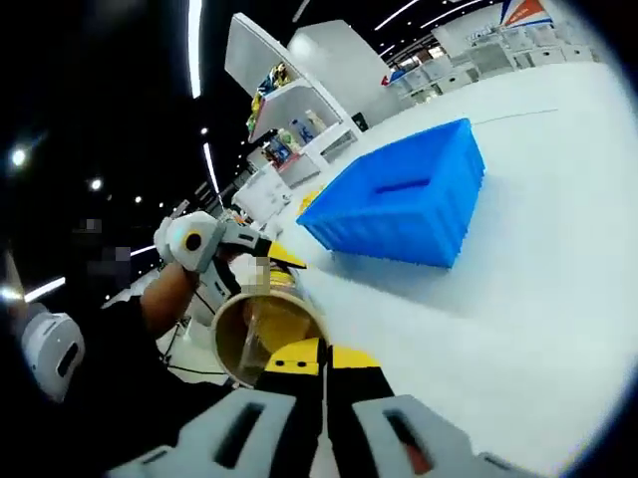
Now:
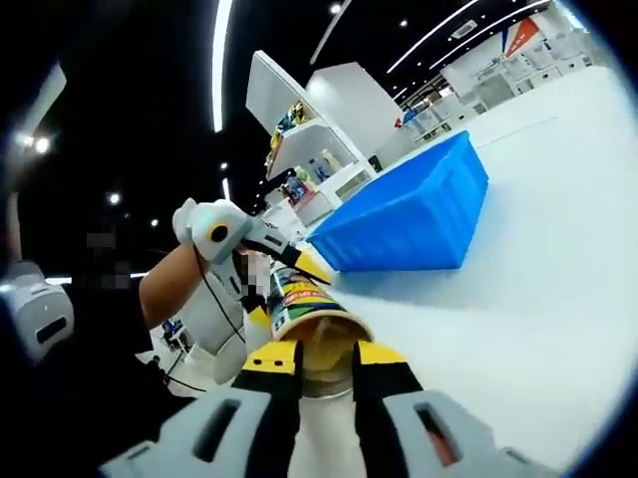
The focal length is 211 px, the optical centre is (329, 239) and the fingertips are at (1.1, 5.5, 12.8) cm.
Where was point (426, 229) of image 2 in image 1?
[420, 232]
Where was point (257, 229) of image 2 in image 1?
[231, 230]
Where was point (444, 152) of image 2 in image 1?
[441, 144]
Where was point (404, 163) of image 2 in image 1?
[395, 142]
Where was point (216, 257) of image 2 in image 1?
[198, 266]
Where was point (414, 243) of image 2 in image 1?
[407, 239]
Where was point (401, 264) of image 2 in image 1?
[393, 254]
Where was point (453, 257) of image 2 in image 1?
[445, 258]
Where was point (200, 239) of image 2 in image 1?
[177, 251]
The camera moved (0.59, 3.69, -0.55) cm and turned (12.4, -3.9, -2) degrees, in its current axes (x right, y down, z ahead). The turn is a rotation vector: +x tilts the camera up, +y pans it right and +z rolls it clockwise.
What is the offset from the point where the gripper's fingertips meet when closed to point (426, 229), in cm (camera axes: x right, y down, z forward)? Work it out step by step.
Same point in image 1: (420, 232)
Lens distortion: small
Without the rotation = (420, 232) rotated by (-12.4, 3.9, 2) degrees = (439, 282)
Parallax in y = 282 − 229 = 53 px
Pixels from centre = 282 − 239 = 43 px
Depth = (focal length × move down − pixels from centre × move ahead) ÷ parallax = (211 × 3.69 − 43 × (-0.55)) ÷ 53 = (778.59 − (-23.65)) ÷ 53 = 802.24 ÷ 53 = 15.1 cm
Right of the camera ≈ 7.5 cm
Down from the camera ≈ -0.8 cm
From the fingertips = (right, down, depth) − fingertips = (7.5, -0.8, 15.1) − (1.1, 5.5, 12.8) = (6.4, -6.3, 2.3) cm
Would closing now pinch that exact spot? no
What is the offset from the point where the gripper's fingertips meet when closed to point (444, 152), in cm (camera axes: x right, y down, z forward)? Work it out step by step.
Same point in image 1: (441, 144)
Lens distortion: too large to triangulate
Depth ≈ 23.3 cm
Right of the camera ≈ 15.2 cm
Down from the camera ≈ -11.6 cm
From the fingertips = (right, down, depth) − fingertips = (15.2, -11.6, 23.3) − (1.1, 5.5, 12.8) = (14.1, -17.1, 10.5) cm
Would closing now pinch that exact spot? no
